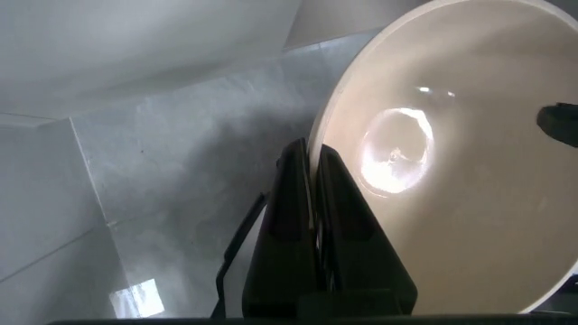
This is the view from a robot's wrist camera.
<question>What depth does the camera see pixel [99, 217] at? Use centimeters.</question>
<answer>The depth is 60.3cm.</answer>
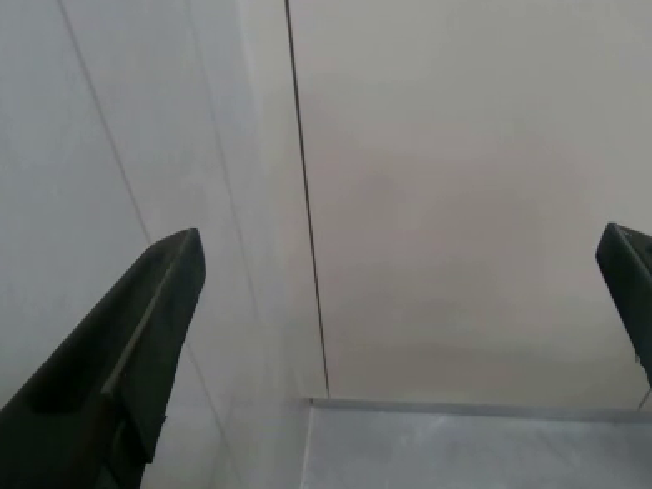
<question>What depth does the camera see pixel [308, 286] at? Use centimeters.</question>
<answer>The depth is 49.2cm.</answer>
